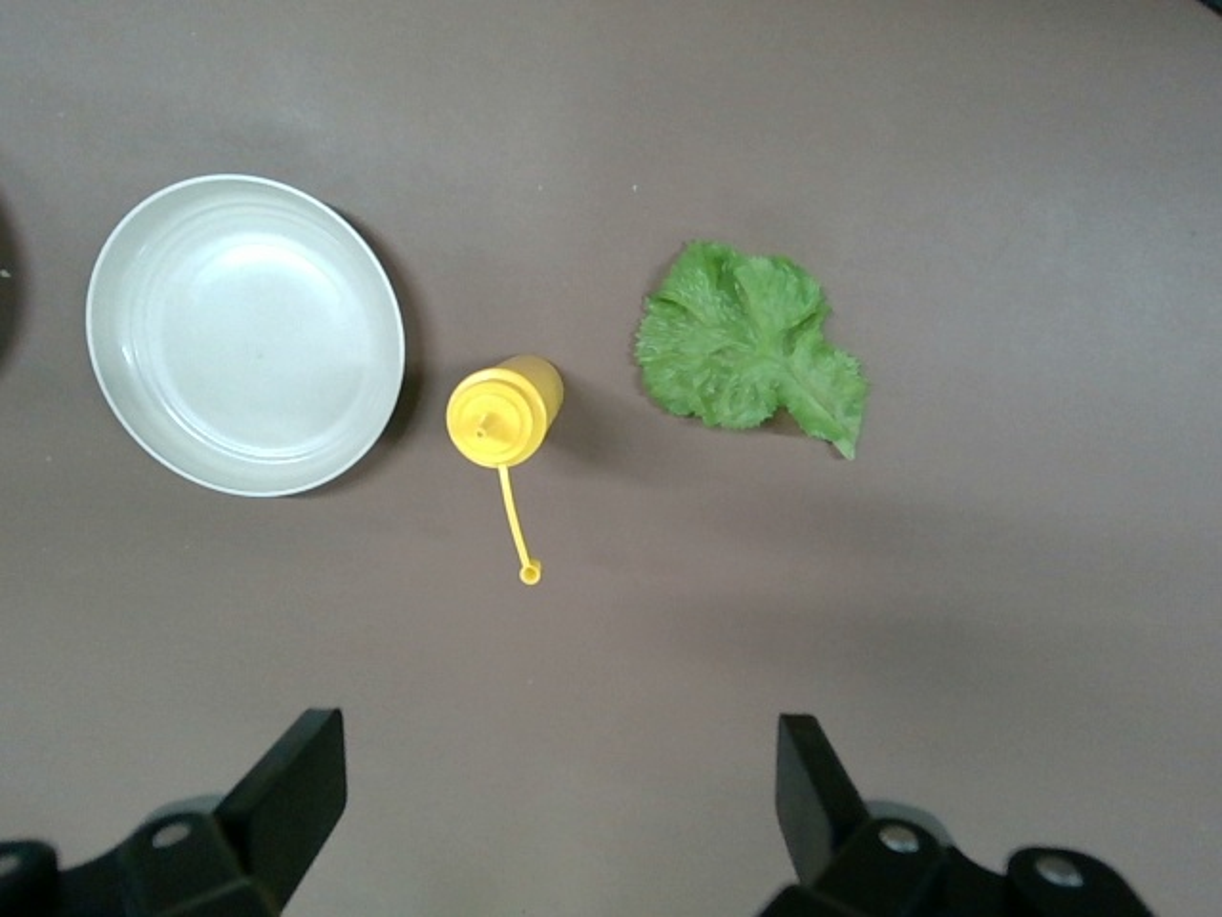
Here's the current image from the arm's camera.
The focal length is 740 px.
Q: I'm about to grab the green lettuce leaf. How wide is it? Answer in mm.
A: about 143 mm
Q: Tell me how far into the scene the yellow squeeze bottle sits, measured from the camera. Answer in mm.
A: about 337 mm
Q: Looking at this photo, what's the depth of the green lettuce leaf? Answer in mm.
A: about 467 mm
